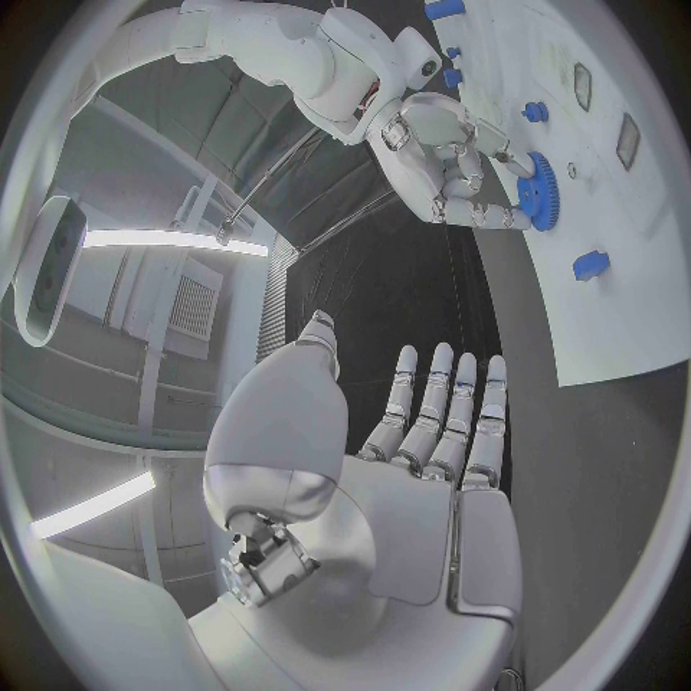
For this image, determine the depth of the point at 402,315. Report lengths in m. Reply in plain English. Answer: The distance between the lens and the point at 402,315 is 0.82m.
What depth would a depth sensor at the camera report for the point at 241,143, in m? Reply in plain English. Answer: Measured from the camera, the point at 241,143 is 0.79m away.
How far into the scene is the point at 290,212, counting from the camera, in m? Reply in plain English. Answer: Looking through the camera, the point at 290,212 is about 1.22m away.
which is nearer, the point at 317,192 or the point at 246,278
Reply in plain English. Answer: Comparing the point at 317,192 and the point at 246,278, the smaller distance from the camera belongs to the point at 317,192.
